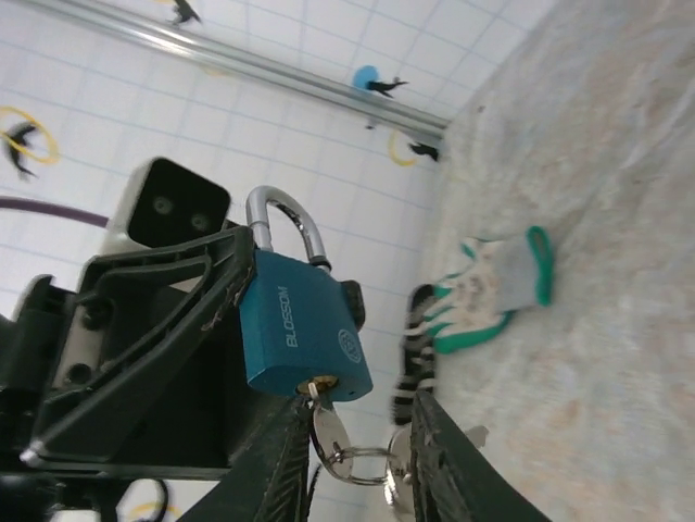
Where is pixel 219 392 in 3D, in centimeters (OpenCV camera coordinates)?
(-5.2, 5.1, 16.6)

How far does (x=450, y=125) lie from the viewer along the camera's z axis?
29.39 inches

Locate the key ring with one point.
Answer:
(364, 462)

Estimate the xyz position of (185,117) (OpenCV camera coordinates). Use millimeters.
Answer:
(-288, -248, 731)

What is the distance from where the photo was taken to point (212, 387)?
16.5 centimetres

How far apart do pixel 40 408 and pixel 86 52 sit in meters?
0.791

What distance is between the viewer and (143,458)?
0.444ft

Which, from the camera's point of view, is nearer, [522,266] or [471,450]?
[471,450]

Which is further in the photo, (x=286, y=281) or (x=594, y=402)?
(x=594, y=402)

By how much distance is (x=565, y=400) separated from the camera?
298 millimetres

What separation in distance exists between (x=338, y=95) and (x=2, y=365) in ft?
2.375

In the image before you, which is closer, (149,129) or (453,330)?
(453,330)

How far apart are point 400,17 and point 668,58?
39.6 cm

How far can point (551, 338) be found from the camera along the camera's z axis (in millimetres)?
330

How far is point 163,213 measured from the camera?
187 millimetres

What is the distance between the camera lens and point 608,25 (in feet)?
1.199

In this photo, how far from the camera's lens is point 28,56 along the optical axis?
0.689 meters

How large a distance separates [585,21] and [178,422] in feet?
1.574
